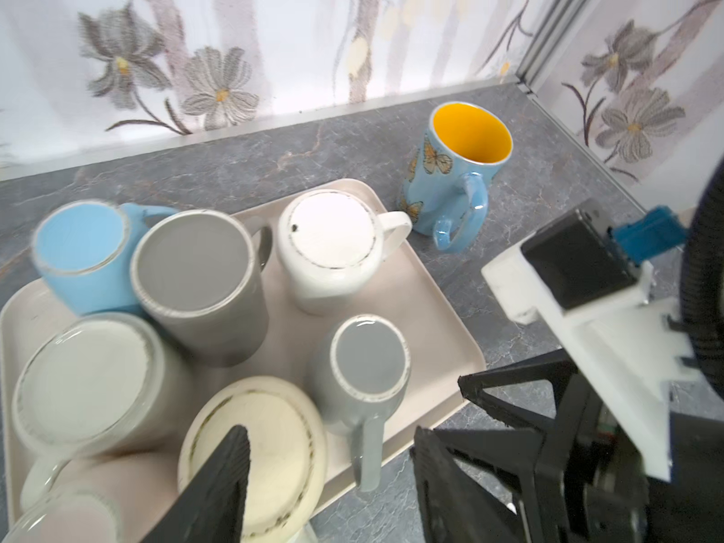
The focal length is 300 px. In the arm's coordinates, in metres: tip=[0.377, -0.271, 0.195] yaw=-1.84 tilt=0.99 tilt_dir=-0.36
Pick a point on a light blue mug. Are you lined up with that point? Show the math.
Light blue mug: pixel (82, 254)
Going straight down, the gripper lands at: (308, 448)
Error right in the image ≈ -0.151 m
Error up in the image ≈ 0.104 m
Image right, in the arm's axes = (cos(yaw), sin(yaw)) = (cos(-1.84), sin(-1.84)) = (-0.266, -0.964)
Image up, in the arm's axes = (-sin(yaw), cos(yaw)) = (0.964, -0.266)
Move = error right · image right + error up · image up = -0.151 · (-0.266, -0.964) + 0.104 · (0.964, -0.266) = (0.140, 0.118) m
Target = tip + move = (0.377, -0.271) + (0.140, 0.118) = (0.517, -0.153) m
Length of the move = √(0.140² + 0.118²) = 0.183 m
Lined up (within 0.02 m)? 0.183 ≥ 0.02, so no
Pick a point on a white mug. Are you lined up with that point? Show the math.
White mug: pixel (331, 250)
Going straight down, the gripper lands at: (308, 448)
Error right in the image ≈ 0.015 m
Error up in the image ≈ 0.131 m
Image right, in the arm's axes = (cos(yaw), sin(yaw)) = (cos(-1.84), sin(-1.84)) = (-0.266, -0.964)
Image up, in the arm's axes = (-sin(yaw), cos(yaw)) = (0.964, -0.266)
Move = error right · image right + error up · image up = 0.015 · (-0.266, -0.964) + 0.131 · (0.964, -0.266) = (0.122, -0.049) m
Target = tip + move = (0.377, -0.271) + (0.122, -0.049) = (0.499, -0.320) m
Length of the move = √(0.122² + (-0.049)²) = 0.131 m
Lined up (within 0.02 m)? 0.131 ≥ 0.02, so no
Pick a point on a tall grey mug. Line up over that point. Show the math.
Tall grey mug: pixel (200, 281)
Going straight down, the gripper lands at: (308, 448)
Error right in the image ≈ -0.072 m
Error up in the image ≈ 0.086 m
Image right, in the arm's axes = (cos(yaw), sin(yaw)) = (cos(-1.84), sin(-1.84)) = (-0.266, -0.964)
Image up, in the arm's axes = (-sin(yaw), cos(yaw)) = (0.964, -0.266)
Move = error right · image right + error up · image up = -0.072 · (-0.266, -0.964) + 0.086 · (0.964, -0.266) = (0.102, 0.047) m
Target = tip + move = (0.377, -0.271) + (0.102, 0.047) = (0.479, -0.224) m
Length of the move = √(0.102² + 0.047²) = 0.112 m
Lined up already (within 0.02 m)? 0.112 ≥ 0.02, so no
